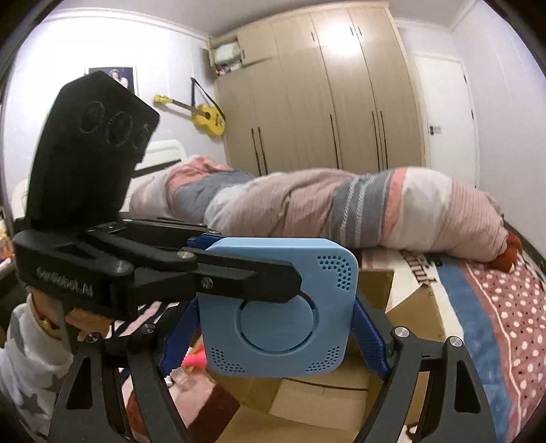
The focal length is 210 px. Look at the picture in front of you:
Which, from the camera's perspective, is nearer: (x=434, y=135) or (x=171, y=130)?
(x=171, y=130)

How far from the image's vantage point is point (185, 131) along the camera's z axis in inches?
68.82

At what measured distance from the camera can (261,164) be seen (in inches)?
88.67

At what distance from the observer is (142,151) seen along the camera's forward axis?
125 millimetres

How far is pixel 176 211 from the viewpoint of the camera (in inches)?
30.61

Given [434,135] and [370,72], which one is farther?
[434,135]

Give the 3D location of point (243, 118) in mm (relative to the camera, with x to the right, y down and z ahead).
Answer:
(-323, -1278, 2090)

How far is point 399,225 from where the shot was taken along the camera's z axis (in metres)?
0.458

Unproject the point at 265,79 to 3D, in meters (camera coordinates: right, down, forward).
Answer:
(-0.071, -1.621, 1.801)

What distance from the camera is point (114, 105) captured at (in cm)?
7.6

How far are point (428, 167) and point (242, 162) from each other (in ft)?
6.770

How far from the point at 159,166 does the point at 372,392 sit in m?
1.721

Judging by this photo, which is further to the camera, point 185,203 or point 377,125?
point 377,125

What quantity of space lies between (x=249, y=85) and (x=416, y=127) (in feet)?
5.854

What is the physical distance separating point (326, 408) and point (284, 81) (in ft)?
7.743

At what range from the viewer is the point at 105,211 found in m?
0.104

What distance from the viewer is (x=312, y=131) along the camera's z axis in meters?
1.891

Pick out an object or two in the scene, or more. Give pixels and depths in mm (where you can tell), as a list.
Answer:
- star-patterned sleeve (31,375)
- cardboard box (410,307): 188 mm
- wardrobe (324,102): 1711 mm
